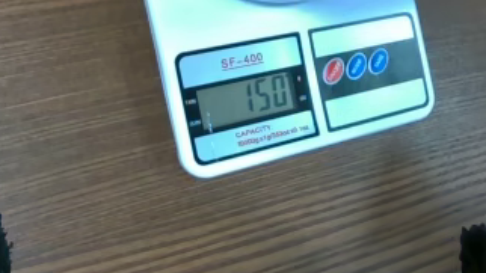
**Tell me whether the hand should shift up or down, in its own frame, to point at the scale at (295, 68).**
Down.

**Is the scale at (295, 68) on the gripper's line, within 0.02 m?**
no

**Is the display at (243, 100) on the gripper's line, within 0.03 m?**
no

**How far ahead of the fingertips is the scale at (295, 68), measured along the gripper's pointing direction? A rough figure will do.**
Roughly 16 cm.

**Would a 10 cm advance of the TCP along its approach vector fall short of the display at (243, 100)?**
yes

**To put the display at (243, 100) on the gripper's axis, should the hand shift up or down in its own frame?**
Down.

